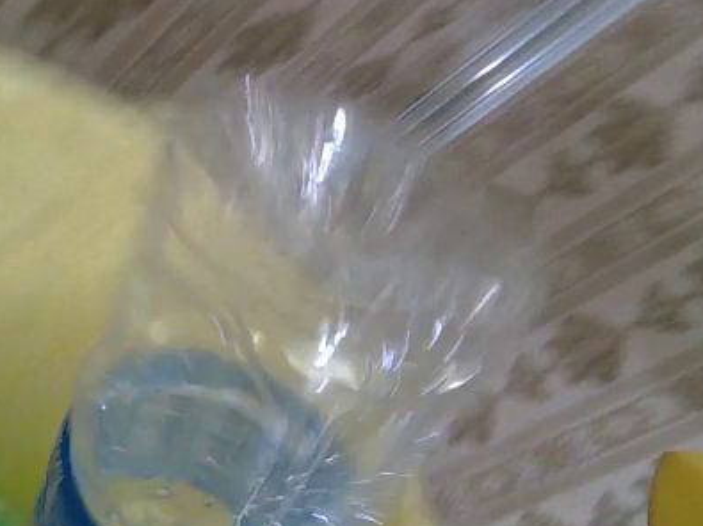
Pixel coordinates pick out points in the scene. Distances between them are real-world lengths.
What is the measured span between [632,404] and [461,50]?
1.125 feet

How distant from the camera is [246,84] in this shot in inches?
17.56

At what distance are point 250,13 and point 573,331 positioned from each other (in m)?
0.427

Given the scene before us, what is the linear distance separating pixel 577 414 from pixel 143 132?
1.743 ft

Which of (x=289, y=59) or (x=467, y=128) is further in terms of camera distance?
(x=467, y=128)

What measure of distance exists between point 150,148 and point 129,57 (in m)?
0.129

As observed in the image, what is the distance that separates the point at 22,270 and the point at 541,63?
51.5cm

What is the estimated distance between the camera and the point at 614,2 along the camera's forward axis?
0.605 m

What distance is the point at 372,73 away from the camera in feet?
1.783

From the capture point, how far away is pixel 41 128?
8.85 inches

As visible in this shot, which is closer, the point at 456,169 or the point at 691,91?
the point at 691,91

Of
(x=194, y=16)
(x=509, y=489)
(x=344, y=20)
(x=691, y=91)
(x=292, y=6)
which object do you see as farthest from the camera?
(x=509, y=489)

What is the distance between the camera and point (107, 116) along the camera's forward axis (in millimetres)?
233

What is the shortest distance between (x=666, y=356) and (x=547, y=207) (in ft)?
0.532

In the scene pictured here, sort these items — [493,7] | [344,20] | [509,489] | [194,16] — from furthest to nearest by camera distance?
[509,489] → [493,7] → [344,20] → [194,16]

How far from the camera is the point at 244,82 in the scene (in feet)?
1.455

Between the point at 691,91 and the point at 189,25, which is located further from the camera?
the point at 691,91

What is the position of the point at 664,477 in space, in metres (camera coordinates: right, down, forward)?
(0.041, 0.028, 0.095)

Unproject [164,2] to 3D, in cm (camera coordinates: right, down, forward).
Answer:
(-9.1, -12.7, 32.6)

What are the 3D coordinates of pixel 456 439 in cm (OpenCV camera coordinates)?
(10.2, 17.5, 70.6)

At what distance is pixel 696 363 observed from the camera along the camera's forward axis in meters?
0.614

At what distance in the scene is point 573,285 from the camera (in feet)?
2.128

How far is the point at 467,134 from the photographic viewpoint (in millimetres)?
676
